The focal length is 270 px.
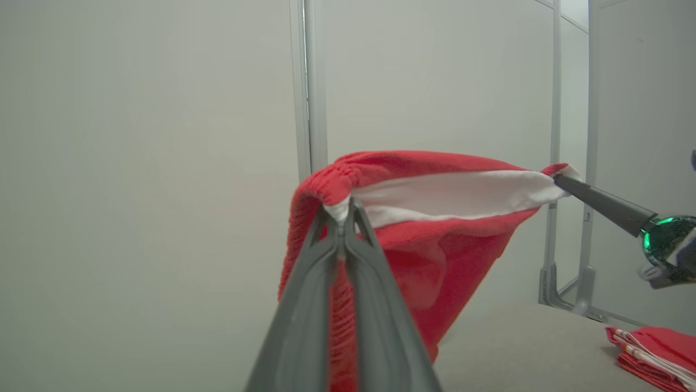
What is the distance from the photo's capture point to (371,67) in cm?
64.9

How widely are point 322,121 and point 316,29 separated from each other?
7.70 inches

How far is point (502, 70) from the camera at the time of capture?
895 mm

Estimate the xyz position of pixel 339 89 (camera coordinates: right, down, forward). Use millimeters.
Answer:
(-17, -228, 612)

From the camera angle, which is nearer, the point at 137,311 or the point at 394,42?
the point at 137,311

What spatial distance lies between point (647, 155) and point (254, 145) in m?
1.312

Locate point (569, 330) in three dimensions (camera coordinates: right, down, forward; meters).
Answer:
(0.429, 0.273, 0.498)

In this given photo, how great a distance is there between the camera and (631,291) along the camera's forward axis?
953 mm

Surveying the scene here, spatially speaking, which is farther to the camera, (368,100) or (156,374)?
(368,100)

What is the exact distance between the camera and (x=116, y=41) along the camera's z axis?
0.399 meters

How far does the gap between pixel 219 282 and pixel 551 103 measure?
131.8 cm

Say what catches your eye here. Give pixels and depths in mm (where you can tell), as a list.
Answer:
- grey upright post [312,81]: 575 mm
- garment [435,245]
- pale wall [135,163]: 426 mm
- folded red-and-white cloth [650,354]

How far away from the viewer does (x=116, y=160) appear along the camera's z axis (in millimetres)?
412

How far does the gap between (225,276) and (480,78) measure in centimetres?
90.1

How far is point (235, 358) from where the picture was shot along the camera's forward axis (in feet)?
1.732

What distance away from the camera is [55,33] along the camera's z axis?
1.175ft

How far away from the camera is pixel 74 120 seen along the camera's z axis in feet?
1.247
